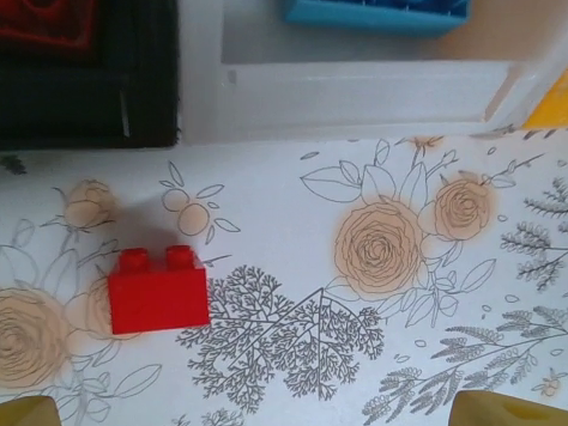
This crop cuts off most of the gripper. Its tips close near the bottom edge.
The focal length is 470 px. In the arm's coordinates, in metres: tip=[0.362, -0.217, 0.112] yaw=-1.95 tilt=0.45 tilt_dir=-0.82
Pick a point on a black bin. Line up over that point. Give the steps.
Black bin: at (16, 104)
Where the gripper would land: (206, 319)
Gap right in the image ~ -0.056 m
Gap up in the image ~ 0.071 m
Image right, in the arm's axes = (cos(yaw), sin(yaw)) = (cos(-1.95), sin(-1.95)) = (-0.370, -0.929)
Image up, in the arm's axes = (-sin(yaw), cos(yaw)) = (0.929, -0.370)
Move = gap right * image right + gap up * image up = -0.056 * (-0.370, -0.929) + 0.071 * (0.929, -0.370) = (0.087, 0.026) m
New position = tip + move = (0.362, -0.217) + (0.087, 0.026) = (0.449, -0.191) m
Distance to move = sqrt(0.087**2 + 0.026**2) = 0.091 m
Lined up to begin with (within 0.02 m)? 0.091 >= 0.02, so no
